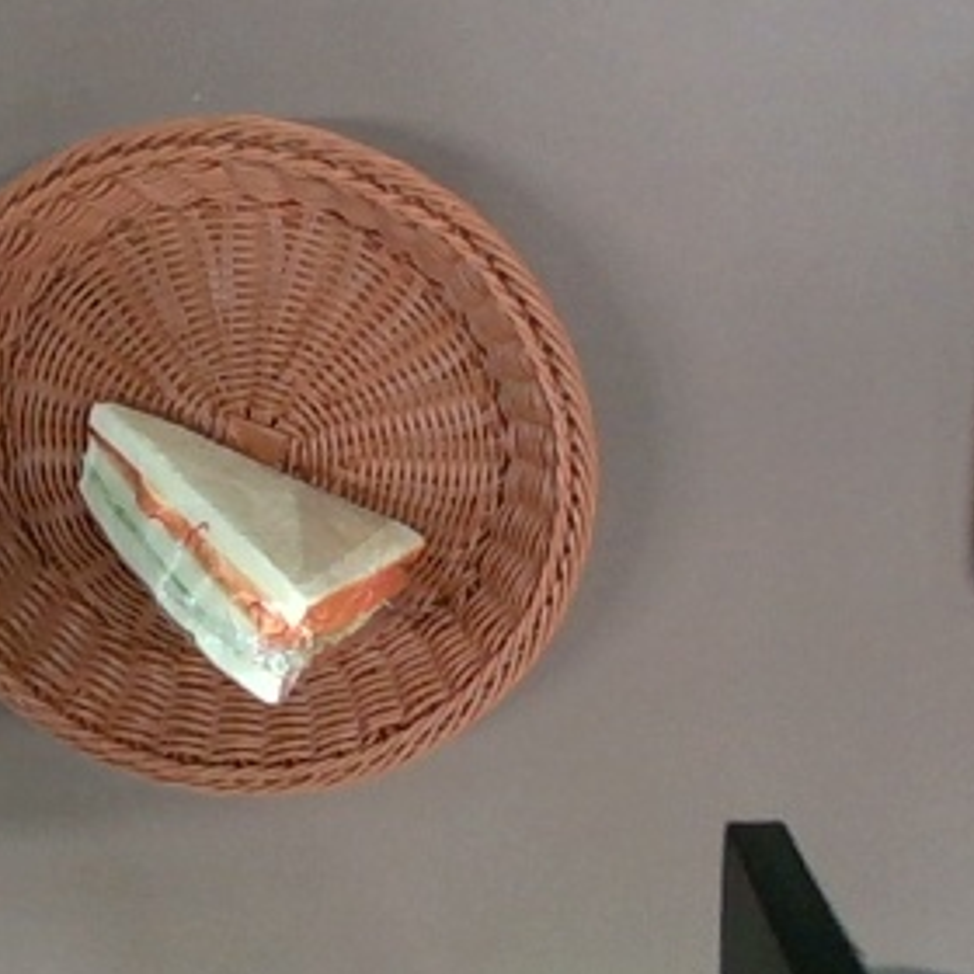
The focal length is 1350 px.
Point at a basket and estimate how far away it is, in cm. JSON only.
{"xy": [46, 280], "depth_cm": 56.5}
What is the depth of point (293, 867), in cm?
67.0
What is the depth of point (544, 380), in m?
0.54
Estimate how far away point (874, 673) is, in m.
0.65
